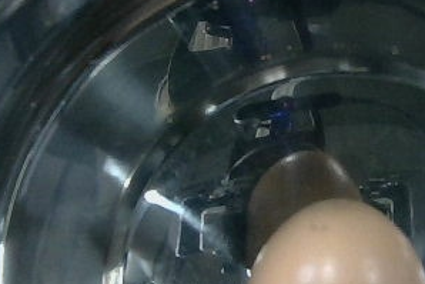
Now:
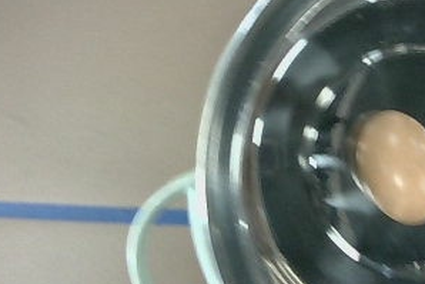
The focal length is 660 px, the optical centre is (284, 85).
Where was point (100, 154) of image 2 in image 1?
out of view
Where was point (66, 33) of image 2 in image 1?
out of view
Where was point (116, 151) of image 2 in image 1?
out of view
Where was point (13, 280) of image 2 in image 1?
out of view
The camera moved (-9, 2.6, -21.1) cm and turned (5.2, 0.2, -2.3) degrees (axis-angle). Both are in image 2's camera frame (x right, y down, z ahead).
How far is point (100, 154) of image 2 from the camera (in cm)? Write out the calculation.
Match in image 1: out of view, so can't triangulate
Estimated depth ≈ 43.0 cm
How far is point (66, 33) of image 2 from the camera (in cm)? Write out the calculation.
Match in image 1: out of view, so can't triangulate
Estimated depth ≈ 43.0 cm
